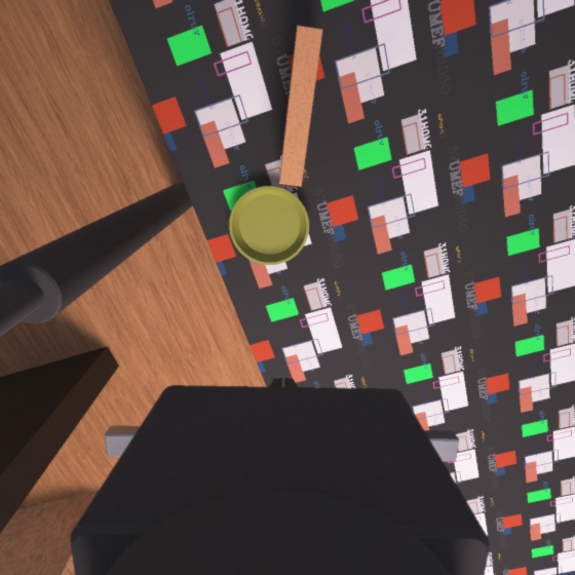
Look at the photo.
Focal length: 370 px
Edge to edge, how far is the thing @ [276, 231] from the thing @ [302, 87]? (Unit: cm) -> 1.3cm
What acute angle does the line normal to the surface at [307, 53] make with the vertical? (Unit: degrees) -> 0°
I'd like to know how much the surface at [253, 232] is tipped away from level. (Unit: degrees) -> 0°
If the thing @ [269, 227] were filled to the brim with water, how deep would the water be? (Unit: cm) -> 1.1cm
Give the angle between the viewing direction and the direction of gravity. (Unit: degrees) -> 23°
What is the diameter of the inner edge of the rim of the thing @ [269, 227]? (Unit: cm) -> 9.2cm
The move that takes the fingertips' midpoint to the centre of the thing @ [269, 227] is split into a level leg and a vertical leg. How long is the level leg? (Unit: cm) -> 1.9cm
